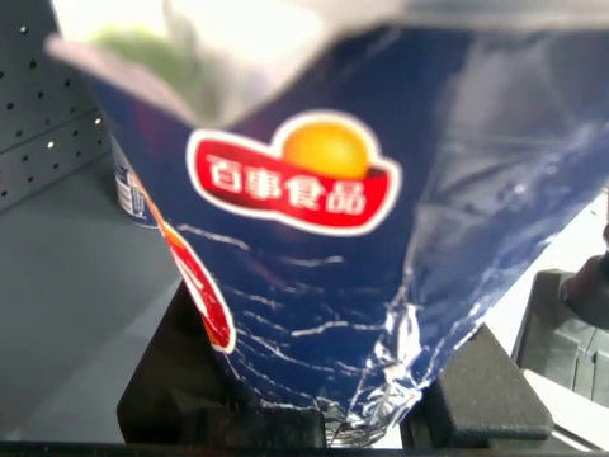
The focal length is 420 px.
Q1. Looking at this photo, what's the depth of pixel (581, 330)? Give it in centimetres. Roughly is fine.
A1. Its depth is about 50 centimetres.

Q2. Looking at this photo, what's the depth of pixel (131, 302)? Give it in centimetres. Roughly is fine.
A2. Its depth is about 31 centimetres.

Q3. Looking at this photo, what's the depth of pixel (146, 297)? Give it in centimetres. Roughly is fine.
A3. Its depth is about 32 centimetres.

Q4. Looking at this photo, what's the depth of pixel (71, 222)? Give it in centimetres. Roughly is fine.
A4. Its depth is about 34 centimetres.

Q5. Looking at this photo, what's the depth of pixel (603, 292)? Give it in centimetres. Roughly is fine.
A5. Its depth is about 48 centimetres.

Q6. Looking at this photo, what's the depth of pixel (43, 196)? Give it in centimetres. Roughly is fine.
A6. Its depth is about 35 centimetres.

